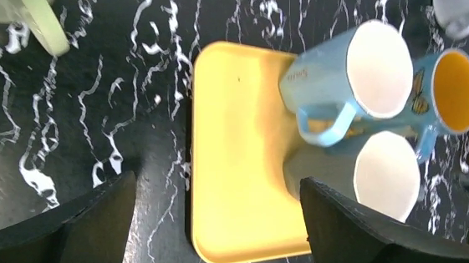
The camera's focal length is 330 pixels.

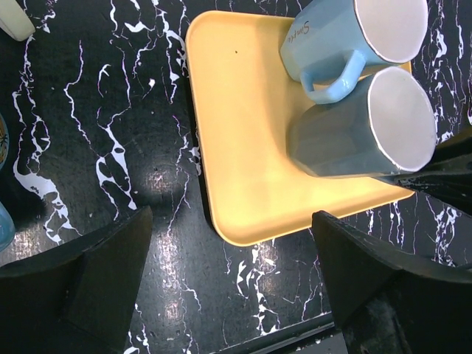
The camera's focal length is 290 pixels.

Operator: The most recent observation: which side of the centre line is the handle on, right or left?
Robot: right
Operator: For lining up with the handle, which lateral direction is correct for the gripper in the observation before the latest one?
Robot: left
